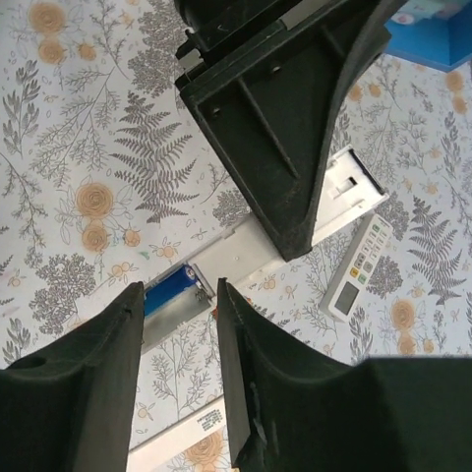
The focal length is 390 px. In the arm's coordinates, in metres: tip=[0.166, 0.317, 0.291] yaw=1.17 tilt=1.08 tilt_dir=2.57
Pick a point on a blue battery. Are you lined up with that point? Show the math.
Blue battery: at (182, 279)
Going straight down, the gripper lands at: (157, 294)
Gap right in the picture ≈ 0.011 m
Gap up in the picture ≈ 0.007 m
Picture right, in the arm's axes = (cos(yaw), sin(yaw)) = (cos(1.17), sin(1.17)) = (0.390, 0.921)
Picture up, in the arm's axes = (-sin(yaw), cos(yaw)) = (-0.921, 0.390)
Move = gap right × picture right + gap up × picture up = 0.011 × (0.390, 0.921) + 0.007 × (-0.921, 0.390) = (-0.002, 0.013) m
Goal = tip + move = (0.166, 0.317) + (-0.002, 0.013) = (0.164, 0.330) m
Length of the move = √((-0.002)² + 0.013²) = 0.013 m
Lined up (within 0.02 m)? 0.013 < 0.02, so yes
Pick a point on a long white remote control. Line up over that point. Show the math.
Long white remote control: at (348, 284)
Going straight down, the gripper lands at: (157, 294)
Gap right in the picture ≈ 0.289 m
Gap up in the picture ≈ 0.021 m
Picture right, in the arm's axes = (cos(yaw), sin(yaw)) = (cos(1.17), sin(1.17)) = (0.390, 0.921)
Picture up, in the arm's axes = (-sin(yaw), cos(yaw)) = (-0.921, 0.390)
Move = gap right × picture right + gap up × picture up = 0.289 × (0.390, 0.921) + 0.021 × (-0.921, 0.390) = (0.093, 0.274) m
Goal = tip + move = (0.166, 0.317) + (0.093, 0.274) = (0.259, 0.591) m
Length of the move = √(0.093² + 0.274²) = 0.289 m
Lined up before the move (within 0.02 m)? 0.289 ≥ 0.02, so no
